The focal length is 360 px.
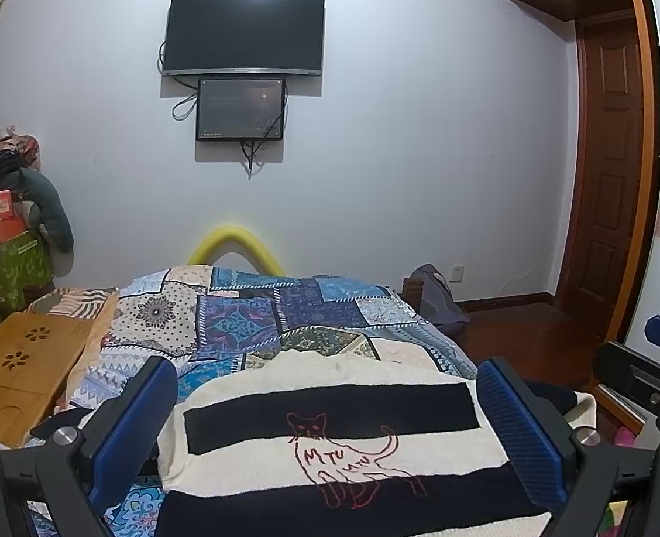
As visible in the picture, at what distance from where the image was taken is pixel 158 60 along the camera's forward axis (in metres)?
1.36

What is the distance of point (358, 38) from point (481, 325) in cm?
174.6

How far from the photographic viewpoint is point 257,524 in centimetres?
26.7

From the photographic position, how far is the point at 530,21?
5.507 ft

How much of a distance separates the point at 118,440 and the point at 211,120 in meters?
1.61

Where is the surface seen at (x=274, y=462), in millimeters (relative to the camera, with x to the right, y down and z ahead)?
(-64, 227, 372)

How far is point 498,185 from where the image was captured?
1978 mm

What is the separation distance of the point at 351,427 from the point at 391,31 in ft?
6.03

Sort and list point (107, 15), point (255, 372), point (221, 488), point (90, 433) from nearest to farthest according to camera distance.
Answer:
point (90, 433) → point (221, 488) → point (255, 372) → point (107, 15)

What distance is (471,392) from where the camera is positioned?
521mm

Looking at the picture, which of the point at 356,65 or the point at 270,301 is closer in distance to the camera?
the point at 270,301

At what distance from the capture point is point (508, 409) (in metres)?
0.09

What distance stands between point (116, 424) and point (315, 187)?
1714 millimetres

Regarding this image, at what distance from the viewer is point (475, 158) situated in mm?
1886

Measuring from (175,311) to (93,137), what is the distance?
1.21 m

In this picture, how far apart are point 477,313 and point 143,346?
6.583 ft

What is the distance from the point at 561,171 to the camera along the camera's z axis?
6.784 feet

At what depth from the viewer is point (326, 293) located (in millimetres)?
996

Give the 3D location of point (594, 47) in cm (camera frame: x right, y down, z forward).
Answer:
(178.2, -146.1, 156.1)

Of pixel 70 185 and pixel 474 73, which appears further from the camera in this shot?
pixel 474 73

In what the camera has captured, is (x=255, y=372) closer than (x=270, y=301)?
Yes

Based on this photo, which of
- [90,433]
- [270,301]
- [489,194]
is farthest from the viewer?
[489,194]

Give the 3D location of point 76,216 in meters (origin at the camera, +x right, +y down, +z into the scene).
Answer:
(-1.283, -0.255, 1.477)
